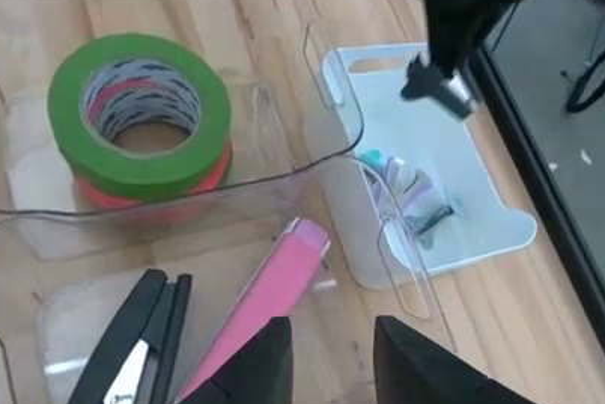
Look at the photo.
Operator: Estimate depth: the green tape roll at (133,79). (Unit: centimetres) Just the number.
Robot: 36.3
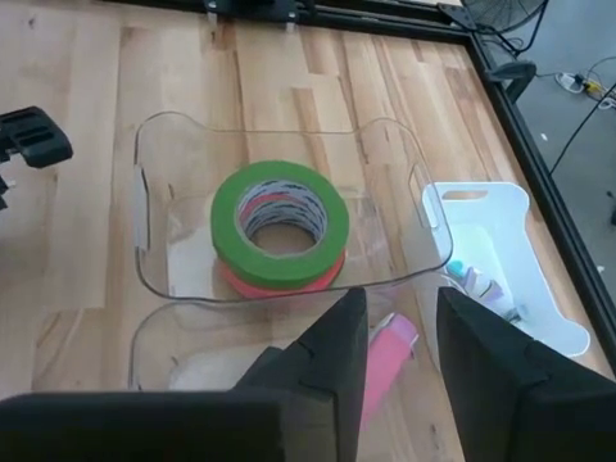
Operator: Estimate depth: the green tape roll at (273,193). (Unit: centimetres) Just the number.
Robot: 39.9
